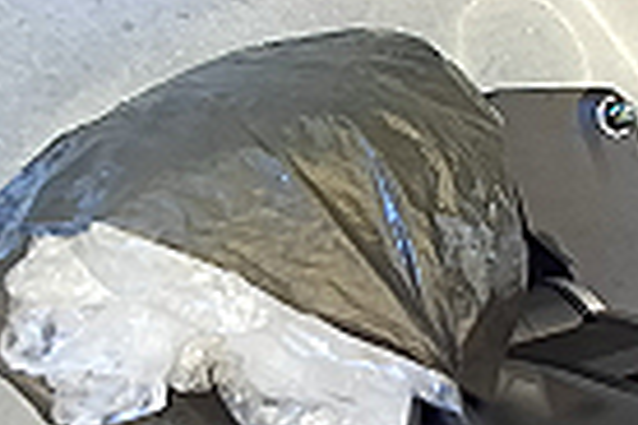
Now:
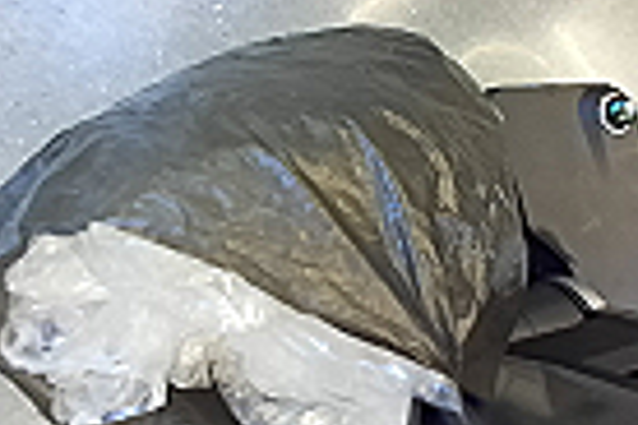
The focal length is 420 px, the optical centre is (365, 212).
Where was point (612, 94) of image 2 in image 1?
[612, 98]
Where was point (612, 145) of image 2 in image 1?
[612, 149]
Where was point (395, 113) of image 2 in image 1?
[393, 113]
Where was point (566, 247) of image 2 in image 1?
[566, 251]
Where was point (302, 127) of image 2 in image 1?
[302, 128]
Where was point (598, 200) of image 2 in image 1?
[598, 205]
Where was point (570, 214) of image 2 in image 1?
[570, 218]
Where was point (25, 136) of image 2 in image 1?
[25, 137]
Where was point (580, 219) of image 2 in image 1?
[579, 223]
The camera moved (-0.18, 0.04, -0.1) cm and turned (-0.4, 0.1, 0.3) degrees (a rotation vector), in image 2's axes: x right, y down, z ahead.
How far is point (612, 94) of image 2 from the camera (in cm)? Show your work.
In image 1: (612, 98)
Lens distortion: small
Without the rotation = (612, 98) rotated by (0.4, -0.1, -0.3) degrees = (611, 94)
Parallax in x = 611 − 612 = -1 px, too small to triangulate
Depth ≈ 56.0 cm
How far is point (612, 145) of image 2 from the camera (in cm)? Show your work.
In image 1: (612, 149)
Lens distortion: small
Without the rotation = (612, 149) rotated by (0.4, -0.1, -0.3) degrees = (611, 145)
Parallax in x = 611 − 612 = -1 px, too small to triangulate
Depth ≈ 55.9 cm
